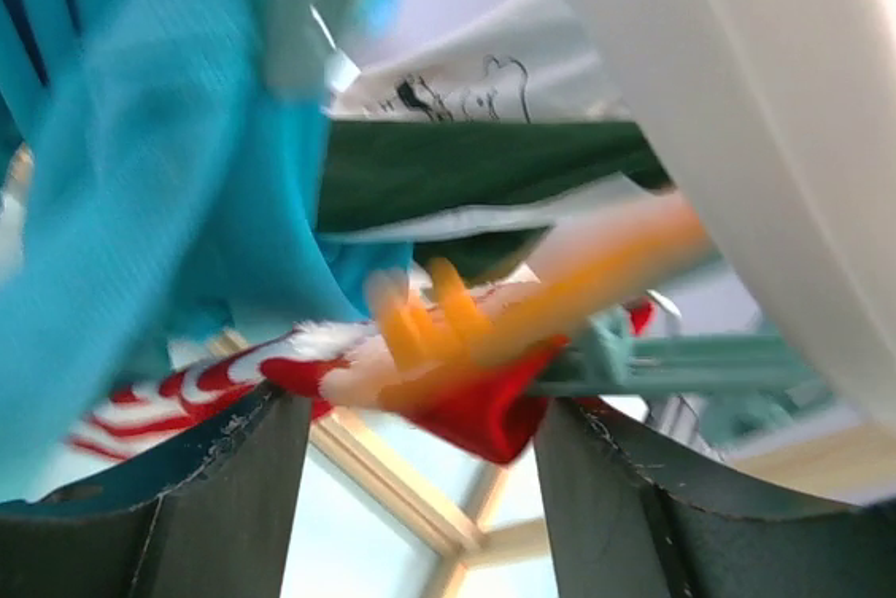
Input: What's the distance from the claw tips to the spot located at (451, 384) in centimeters? Use a full sentence.
Output: The separation between the fingertips and the spot located at (451, 384) measures 3.5 centimetres.
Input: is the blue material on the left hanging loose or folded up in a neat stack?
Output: it's hanging loose.
Input: Say how far the tool tip is from the spot located at (547, 312). Use centimeters. Use a full sentence.
Output: The spot located at (547, 312) lies roughly 5.1 centimetres from the fingertips.
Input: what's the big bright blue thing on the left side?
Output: it's a piece of blue fabric.
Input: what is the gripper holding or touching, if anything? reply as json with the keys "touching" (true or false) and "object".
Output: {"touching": true, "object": "red and white striped fabric"}
